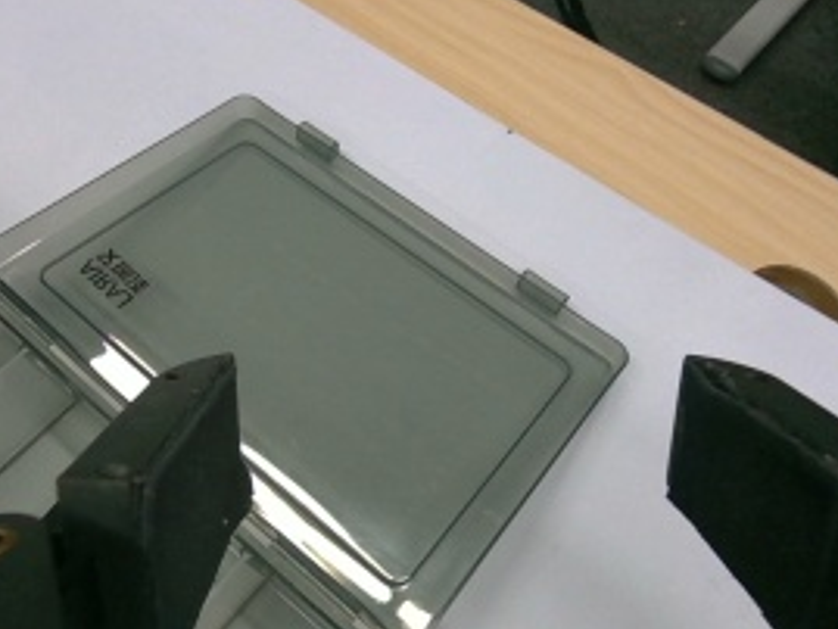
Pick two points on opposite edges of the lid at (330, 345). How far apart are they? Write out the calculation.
Actual size ≈ 21.2 cm
Endpoints: (115, 169), (520, 501)
Size in the image = sqrt((520 - 115)^2 + (501 - 169)^2) = 524 px
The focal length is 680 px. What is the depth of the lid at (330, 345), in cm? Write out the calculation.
Distance = focal length * actual size / size in the image = 680 * 21.2 / 524 = 27.5 cm
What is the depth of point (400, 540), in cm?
22.7
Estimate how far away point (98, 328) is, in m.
0.239
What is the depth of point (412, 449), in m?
0.242
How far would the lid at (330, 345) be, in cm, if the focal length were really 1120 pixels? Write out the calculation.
Distance = focal length * actual size / size in the image = 1120 * 21.2 / 524 = 45.3 cm
